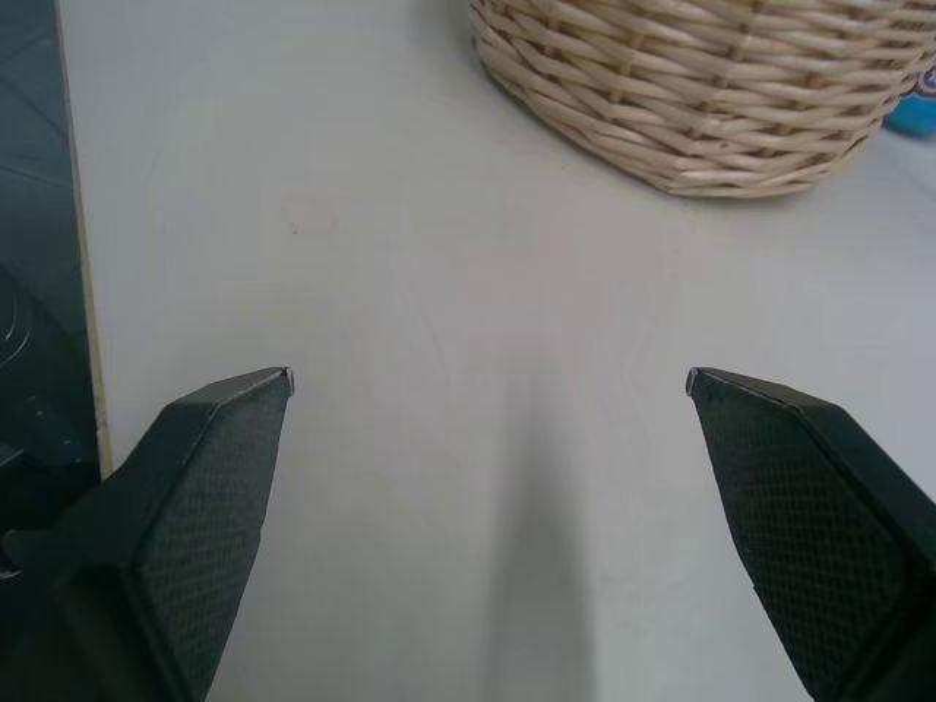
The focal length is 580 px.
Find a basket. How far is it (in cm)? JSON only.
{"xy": [702, 88], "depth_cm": 20.1}
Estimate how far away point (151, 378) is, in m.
0.13
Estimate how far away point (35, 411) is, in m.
0.46
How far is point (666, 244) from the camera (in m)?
0.21
